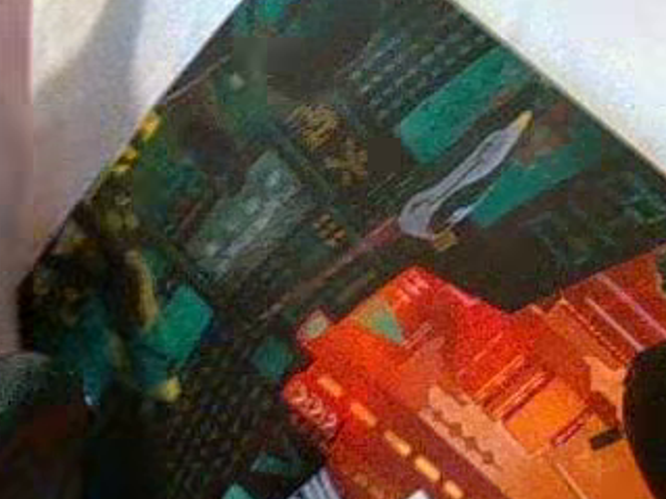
deeper object, the spot at pixel (255,270) vs the spot at pixel (497,245): The spot at pixel (255,270).
deeper object, the spot at pixel (619,293) vs the spot at pixel (274,466): The spot at pixel (274,466).
distance from camera to the glossy colourful book located at (426,443): 139 millimetres.
Distance (the spot at pixel (516,69), the glossy colourful book located at (426,443)): 69 millimetres.
the spot at pixel (545,109) depth: 150 millimetres.
the spot at pixel (493,324) camera range: 141 millimetres.
